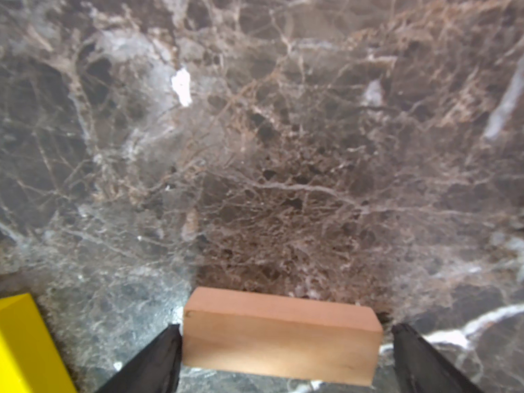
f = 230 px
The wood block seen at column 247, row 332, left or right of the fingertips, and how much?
Left 15mm.
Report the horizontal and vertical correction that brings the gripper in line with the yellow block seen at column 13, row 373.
Left 106mm; down 6mm.
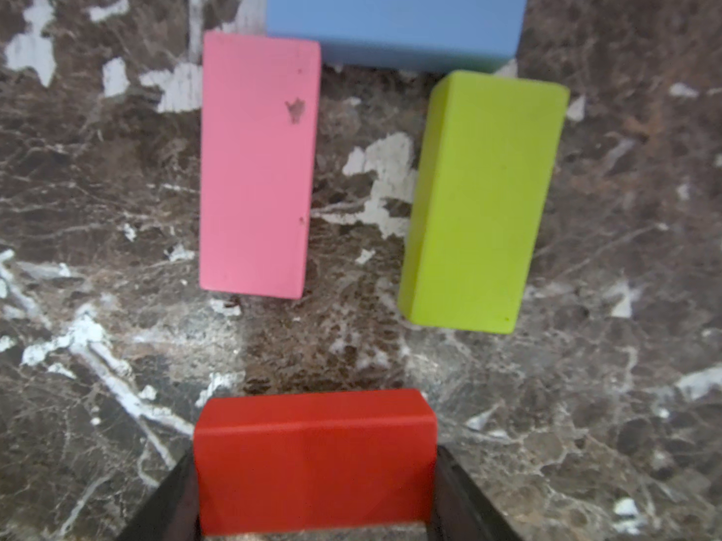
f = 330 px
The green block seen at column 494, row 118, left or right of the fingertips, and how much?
Right 43mm.
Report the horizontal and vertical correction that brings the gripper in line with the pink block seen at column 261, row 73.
Left 14mm; up 93mm.
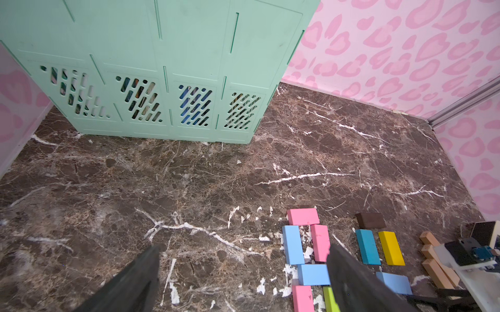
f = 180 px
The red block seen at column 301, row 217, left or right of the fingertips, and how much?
Right 111mm.
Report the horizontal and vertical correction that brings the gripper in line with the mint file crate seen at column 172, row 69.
Left 95mm; up 78mm.
